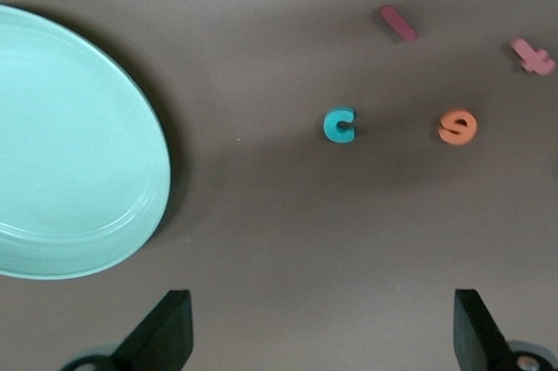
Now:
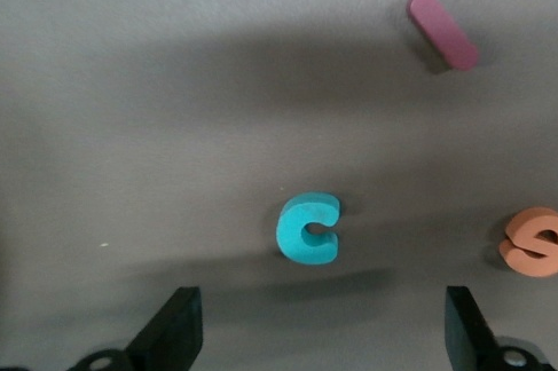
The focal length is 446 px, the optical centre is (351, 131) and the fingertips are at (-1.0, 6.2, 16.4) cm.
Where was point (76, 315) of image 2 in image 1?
[228, 175]
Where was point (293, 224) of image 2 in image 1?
[331, 122]
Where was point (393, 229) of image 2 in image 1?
[382, 123]
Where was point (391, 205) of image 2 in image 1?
[380, 111]
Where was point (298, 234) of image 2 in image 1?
[334, 127]
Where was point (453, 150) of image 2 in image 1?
[409, 81]
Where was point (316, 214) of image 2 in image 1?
[343, 117]
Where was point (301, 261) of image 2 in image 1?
[336, 141]
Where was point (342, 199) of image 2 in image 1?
[355, 109]
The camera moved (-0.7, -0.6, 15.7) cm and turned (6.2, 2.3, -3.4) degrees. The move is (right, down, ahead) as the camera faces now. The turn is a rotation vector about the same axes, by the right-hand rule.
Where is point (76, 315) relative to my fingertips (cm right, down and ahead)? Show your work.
In image 1: (228, 175)
Lens distortion: small
Corrected for the turn = (228, 175) rotated by (-6.2, -2.3, 3.4) degrees = (202, 217)
Parallax in x = 202 − 76 = 126 px
Pixels from centre = 202 − 351 = -149 px
Depth = (focal length × move right − pixels from centre × move ahead) / parallax = (446 × (-0.7) − (-149) × 15.7) / 126 = (-312.2 − (-2339.3)) / 126 = 2027.1 / 126 = 16.1 cm
Right of the camera ≈ -10.1 cm
Down from the camera ≈ 6.8 cm
Offset = (right, down, depth) − fingertips = (-10.1, 6.8, 16.1) − (-1.0, 6.2, 16.4) = (-9.1, 0.6, -0.3) cm
Between the fingers? no
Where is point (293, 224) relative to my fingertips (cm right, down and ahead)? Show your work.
In image 1: (331, 122)
Lens distortion: small
Corrected for the turn = (331, 122) rotated by (-6.2, -2.3, 3.4) degrees = (312, 169)
Parallax in y = 169 − 224 = -55 px
Pixels from centre = 169 − 131 = 38 px
Depth = (focal length × move down − pixels from centre × move ahead) / parallax = (446 × (-0.6) − 38 × 15.7) / (-55) = (-267.6 − 596.6) / (-55) = -864.2 / (-55) = 15.7 cm
Right of the camera = (x − centre x) × depth / focal length = (293 − 351) × 15.7 / 446 = -2.0 cm
Down from the camera = (y − centre y) × depth / focal length = (224 − 131) × 15.7 / 446 = 3.3 cm
Offset = (right, down, depth) − fingertips = (-2.0, 3.3, 15.7) − (-1.0, 6.2, 16.4) = (-1.0, -2.9, -0.7) cm
Between the fingers? no
